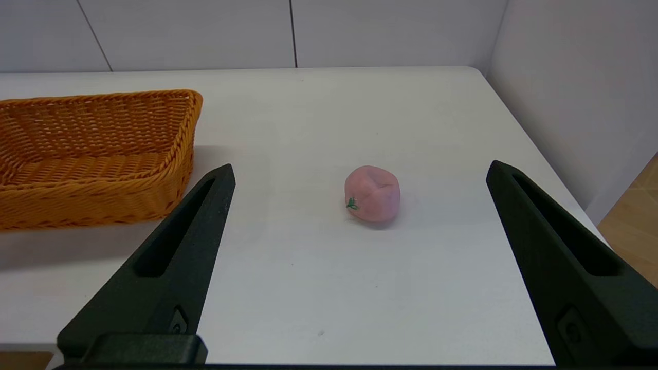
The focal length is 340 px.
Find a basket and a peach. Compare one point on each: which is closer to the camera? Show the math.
Basket: at (92, 154), depth ~ 47.5 cm
Peach: at (372, 194), depth ~ 35.3 cm
Comparison: 35.3 < 47.5
Answer: peach
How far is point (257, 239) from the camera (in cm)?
36.5
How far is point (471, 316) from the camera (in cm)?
29.6
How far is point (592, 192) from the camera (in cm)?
40.2
